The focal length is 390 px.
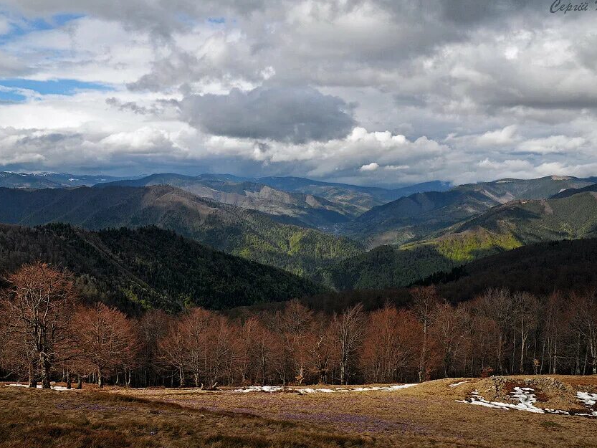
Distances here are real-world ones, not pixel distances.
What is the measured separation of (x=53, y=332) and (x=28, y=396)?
19.1 metres

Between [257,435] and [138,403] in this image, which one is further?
[138,403]

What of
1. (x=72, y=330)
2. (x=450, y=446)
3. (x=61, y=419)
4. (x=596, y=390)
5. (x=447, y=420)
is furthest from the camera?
(x=72, y=330)

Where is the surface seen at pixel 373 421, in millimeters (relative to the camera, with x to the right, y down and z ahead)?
(6840, 18005, 34970)

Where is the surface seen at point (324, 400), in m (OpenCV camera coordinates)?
(3.20, 22.14, 48.03)

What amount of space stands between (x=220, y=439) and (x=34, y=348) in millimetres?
36978

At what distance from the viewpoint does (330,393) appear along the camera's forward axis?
55386 mm

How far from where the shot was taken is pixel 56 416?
2269cm

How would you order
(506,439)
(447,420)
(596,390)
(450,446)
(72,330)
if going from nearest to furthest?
(450,446)
(506,439)
(447,420)
(596,390)
(72,330)

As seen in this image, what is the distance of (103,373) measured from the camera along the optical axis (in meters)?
76.8

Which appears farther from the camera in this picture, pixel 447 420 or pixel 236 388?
pixel 236 388

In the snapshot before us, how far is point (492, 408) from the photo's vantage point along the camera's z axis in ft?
156

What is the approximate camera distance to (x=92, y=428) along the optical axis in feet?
68.9

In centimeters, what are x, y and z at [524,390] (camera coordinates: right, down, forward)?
(3121, 2305, 5343)

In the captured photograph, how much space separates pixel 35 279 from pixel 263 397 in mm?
31514

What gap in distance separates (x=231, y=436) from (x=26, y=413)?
41.7 ft

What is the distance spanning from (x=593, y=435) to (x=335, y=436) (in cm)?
2653

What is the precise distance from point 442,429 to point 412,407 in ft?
37.1

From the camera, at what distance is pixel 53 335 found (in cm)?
4743

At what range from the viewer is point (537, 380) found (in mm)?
55332

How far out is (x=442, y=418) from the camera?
38.6 metres

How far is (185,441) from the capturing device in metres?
20.0

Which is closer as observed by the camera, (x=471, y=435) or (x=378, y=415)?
(x=471, y=435)
